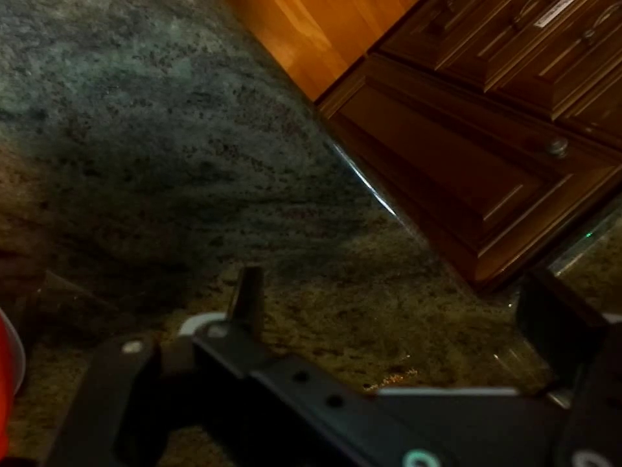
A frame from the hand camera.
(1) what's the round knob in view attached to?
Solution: the brown cabinet front
(2) Okay, the table at (140, 129) versus the bottom cabinet door at (450, 155): which one's closer to the camera?
Solution: the table
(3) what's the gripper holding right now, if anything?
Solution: nothing visible between the fingers
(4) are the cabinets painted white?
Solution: No, they're dark brown wood.
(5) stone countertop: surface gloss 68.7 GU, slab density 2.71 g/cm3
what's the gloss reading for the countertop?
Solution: The countertop's surface gloss is 68.7 GU.
